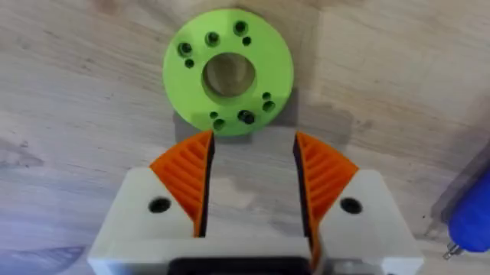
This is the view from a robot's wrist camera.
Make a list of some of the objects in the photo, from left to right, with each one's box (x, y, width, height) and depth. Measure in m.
- green ring disc: [163, 9, 130, 127]; 0.186 m
- blue screwdriver: [443, 170, 47, 90]; 0.262 m

